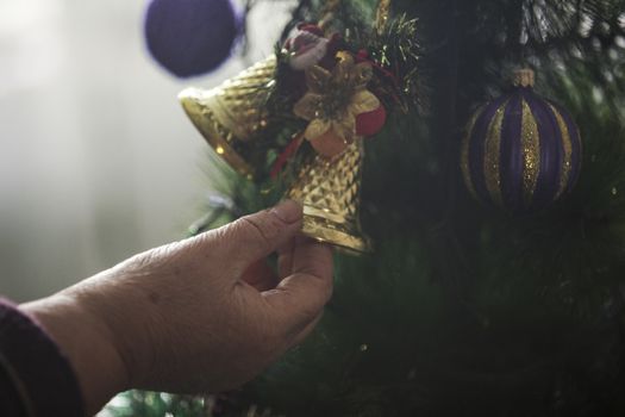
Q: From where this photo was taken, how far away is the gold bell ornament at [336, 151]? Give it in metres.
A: 0.597 metres
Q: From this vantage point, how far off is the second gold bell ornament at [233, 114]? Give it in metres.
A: 0.600 metres
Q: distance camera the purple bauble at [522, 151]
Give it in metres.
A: 0.561 metres
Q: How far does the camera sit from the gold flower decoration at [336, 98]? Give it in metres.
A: 0.588 metres
